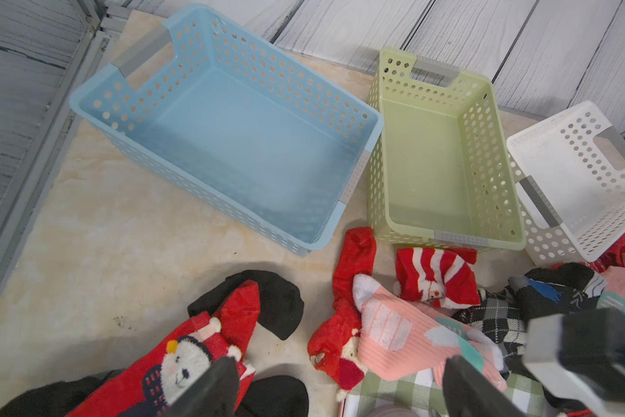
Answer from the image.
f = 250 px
1. Cutting the print down the middle and keeping only the left piece, would you still have most of the green-and-white checked cloth located at column 414, row 392?
no
2. In a top-bottom mirrored copy of this photo, which side shows the green-and-white checked cloth located at column 414, row 392, right or left?
right
